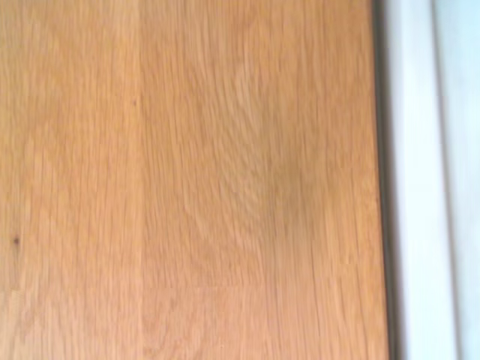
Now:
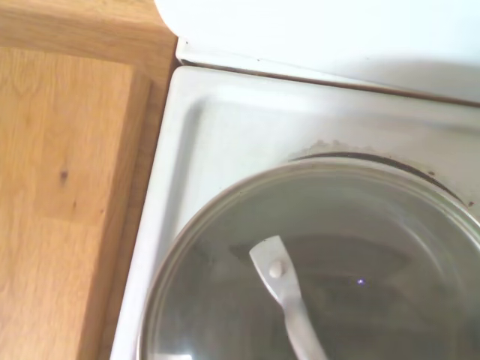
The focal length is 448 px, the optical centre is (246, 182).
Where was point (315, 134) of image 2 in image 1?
out of view
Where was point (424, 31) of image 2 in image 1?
out of view
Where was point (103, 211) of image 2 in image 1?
out of view
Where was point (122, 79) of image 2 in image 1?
out of view
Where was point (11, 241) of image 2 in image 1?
out of view
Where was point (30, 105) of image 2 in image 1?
out of view
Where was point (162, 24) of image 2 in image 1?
out of view
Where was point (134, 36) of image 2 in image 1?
out of view
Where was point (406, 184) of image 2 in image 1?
out of view
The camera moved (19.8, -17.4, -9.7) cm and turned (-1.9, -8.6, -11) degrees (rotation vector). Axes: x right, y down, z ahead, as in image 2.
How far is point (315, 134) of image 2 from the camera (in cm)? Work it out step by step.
Same point in image 1: out of view, so can't triangulate
Estimated depth ~ 28.1 cm
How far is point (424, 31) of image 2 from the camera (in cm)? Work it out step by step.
Same point in image 1: out of view, so can't triangulate
Estimated depth ~ 21.3 cm
